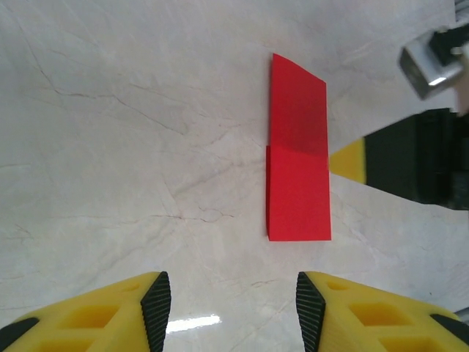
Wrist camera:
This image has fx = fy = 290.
With respect to the fingers, the paper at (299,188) is located on the right.
Looking down the gripper's axis, the fingertips are behind the paper by 205 millimetres.
